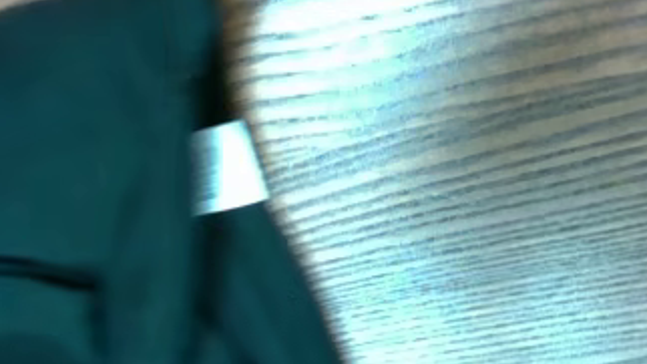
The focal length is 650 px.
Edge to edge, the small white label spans 2.0 centimetres.
